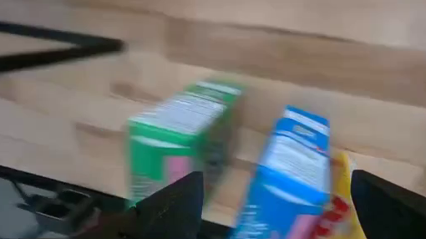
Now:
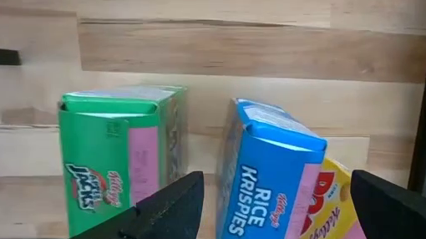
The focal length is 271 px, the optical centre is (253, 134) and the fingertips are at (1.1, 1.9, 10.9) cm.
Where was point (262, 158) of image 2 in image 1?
[263, 201]
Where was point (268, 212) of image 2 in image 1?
[263, 238]
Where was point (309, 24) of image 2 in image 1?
[382, 42]
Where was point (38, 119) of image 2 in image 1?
[133, 94]
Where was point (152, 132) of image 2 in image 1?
[187, 157]
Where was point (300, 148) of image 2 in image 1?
[299, 200]
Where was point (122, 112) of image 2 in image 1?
[168, 139]
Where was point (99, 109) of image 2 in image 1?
[153, 135]
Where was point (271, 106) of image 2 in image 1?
[315, 122]
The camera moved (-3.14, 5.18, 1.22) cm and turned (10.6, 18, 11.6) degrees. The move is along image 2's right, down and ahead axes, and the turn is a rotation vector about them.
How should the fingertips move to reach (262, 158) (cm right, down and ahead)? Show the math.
Same point in image 1: (263, 201)
Lens distortion: small
Corrected for the turn = (263, 201) rotated by (-10.6, -18, -11.6) degrees = (194, 266)
Shift in y = 266 − 158 = 108 px
Pixels from centre = 266 − 134 = 132 px
Depth = (focal length × move down − pixels from centre × move ahead) / shift = (271 × 5.18 − 132 × 1.22) / 108 = (1403.78 − 161.04) / 108 = 1242.74 / 108 = 11.5 cm
Right of the camera = (x − centre x) × depth / focal length = (262 − 253) × 11.5 / 271 = 0.4 cm
Down from the camera = (y − centre y) × depth / focal length = (158 − 134) × 11.5 / 271 = 1.0 cm
From the fingertips = (right, down, depth) − fingertips = (0.4, 1.0, 11.5) − (1.1, 1.9, 10.9) = (-0.7, -0.9, 0.6) cm
Would the fingertips close on that exact spot? maybe
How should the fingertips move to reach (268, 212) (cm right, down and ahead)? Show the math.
Same point in image 1: (263, 238)
Lens distortion: small
Corrected for the turn = (263, 238) rotated by (-10.6, -18, -11.6) degrees = (202, 309)
Shift in y = 309 − 212 = 97 px
Pixels from centre = 309 − 134 = 175 px
Depth = (focal length × move down − pixels from centre × move ahead) / shift = (271 × 5.18 − 175 × 1.22) / 97 = (1403.78 − 213.5) / 97 = 1190.28 / 97 = 12.3 cm
Right of the camera = (x − centre x) × depth / focal length = (268 − 253) × 12.3 / 271 = 0.7 cm
Down from the camera = (y − centre y) × depth / focal length = (212 − 134) × 12.3 / 271 = 3.5 cm
From the fingertips = (right, down, depth) − fingertips = (0.7, 3.5, 12.3) − (1.1, 1.9, 10.9) = (-0.4, 1.6, 1.4) cm
Would the fingertips close on that exact spot? no
